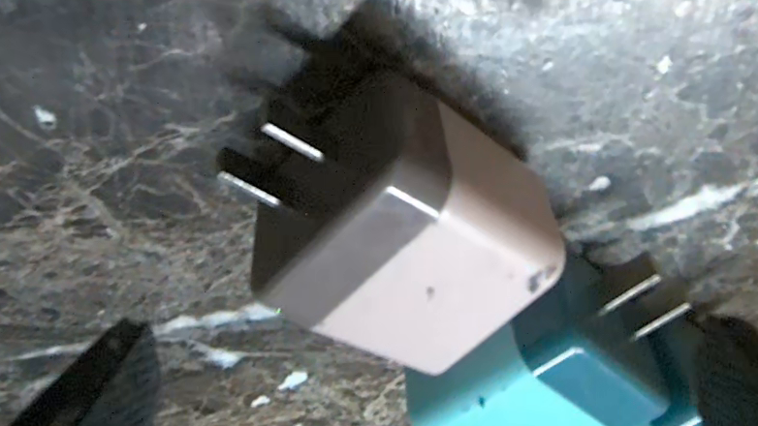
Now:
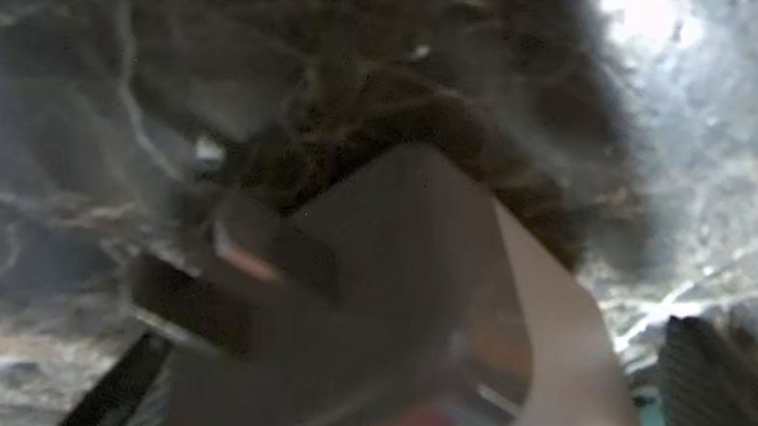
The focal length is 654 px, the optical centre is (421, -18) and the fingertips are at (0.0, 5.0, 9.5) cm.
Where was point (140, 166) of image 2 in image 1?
[8, 133]
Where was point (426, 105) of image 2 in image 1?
[161, 62]
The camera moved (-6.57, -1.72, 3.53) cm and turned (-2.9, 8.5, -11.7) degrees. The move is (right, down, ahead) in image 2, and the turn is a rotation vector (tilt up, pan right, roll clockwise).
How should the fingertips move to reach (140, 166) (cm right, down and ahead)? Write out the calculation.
Match in image 1: (8, 133)
Lens distortion: small
Without the rotation = (8, 133) rotated by (2.9, -8.5, 11.7) degrees = (-161, 8)
Shift in x = -161 − 140 = -301 px
Pixels from centre = -161 − 421 = -582 px
Depth = (focal length × move right − pixels from centre × move ahead) ÷ shift = (654 × (-6.57) − (-582) × 3.53) ÷ (-301) = (-4296.78 − (-2054.46)) ÷ (-301) = -2242.32 ÷ (-301) = 7.4 cm
Right of the camera = (x − centre x) × depth ÷ focal length = (140 − 421) × 7.4 ÷ 654 = -3.2 cm
Down from the camera = (y − centre y) × depth ÷ focal length = (166 − (-18)) × 7.4 ÷ 654 = 2.1 cm
Offset = (right, down, depth) − fingertips = (-3.2, 2.1, 7.4) − (0.0, 5.0, 9.5) = (-3.2, -2.9, -2.1) cm
Would the fingertips close on that exact spot? no
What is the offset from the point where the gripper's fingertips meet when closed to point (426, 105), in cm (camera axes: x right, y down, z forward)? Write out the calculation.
Match in image 1: (161, 62)
Lens distortion: small
Without the rotation = (161, 62) rotated by (2.9, -8.5, 11.7) degrees = (34, -35)
Shift in x = 34 − 426 = -392 px
Pixels from centre = 34 − 421 = -387 px
Depth = (focal length × move right − pixels from centre × move ahead) ÷ shift = (654 × (-6.57) − (-387) × 3.53) ÷ (-392) = (-4296.78 − (-1366.11)) ÷ (-392) = -2930.67 ÷ (-392) = 7.5 cm
Right of the camera = (x − centre x) × depth ÷ focal length = (426 − 421) × 7.5 ÷ 654 = 0.1 cm
Down from the camera = (y − centre y) × depth ÷ focal length = (105 − (-18)) × 7.5 ÷ 654 = 1.4 cm
Offset = (right, down, depth) − fingertips = (0.1, 1.4, 7.5) − (0.0, 5.0, 9.5) = (0.1, -3.6, -2.0) cm
Would the fingertips close on that exact spot? no
